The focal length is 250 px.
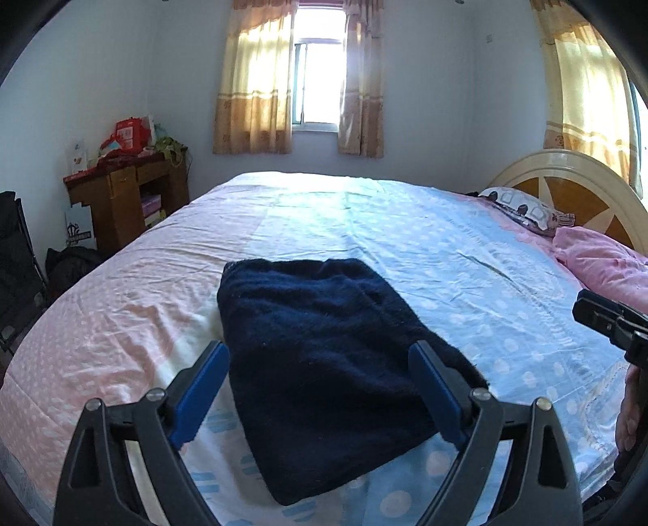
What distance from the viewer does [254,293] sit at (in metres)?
0.276

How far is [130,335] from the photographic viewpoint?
26.1 cm

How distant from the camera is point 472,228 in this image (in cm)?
78.5

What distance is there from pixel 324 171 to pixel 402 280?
73.71 inches

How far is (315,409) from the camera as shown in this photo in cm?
17.1

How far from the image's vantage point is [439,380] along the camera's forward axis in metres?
0.079

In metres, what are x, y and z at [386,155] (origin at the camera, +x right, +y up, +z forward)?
(0.623, 1.076, 1.958)

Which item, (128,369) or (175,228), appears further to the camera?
(175,228)

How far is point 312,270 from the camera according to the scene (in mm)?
345

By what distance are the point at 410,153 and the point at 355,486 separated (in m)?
2.347

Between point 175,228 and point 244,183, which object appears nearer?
point 175,228

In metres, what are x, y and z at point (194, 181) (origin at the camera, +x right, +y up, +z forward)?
(-1.210, 0.940, 2.125)

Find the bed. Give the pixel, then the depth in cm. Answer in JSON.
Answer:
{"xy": [466, 251], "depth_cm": 58.8}

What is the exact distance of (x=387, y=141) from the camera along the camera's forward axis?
189.6cm

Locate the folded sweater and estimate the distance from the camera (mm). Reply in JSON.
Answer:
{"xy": [324, 356], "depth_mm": 198}

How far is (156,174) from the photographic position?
164.8cm

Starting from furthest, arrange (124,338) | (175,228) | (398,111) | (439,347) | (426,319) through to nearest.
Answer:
(398,111) > (175,228) > (426,319) > (124,338) > (439,347)

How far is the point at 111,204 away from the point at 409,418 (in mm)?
1869

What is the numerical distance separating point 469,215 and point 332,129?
151.0cm
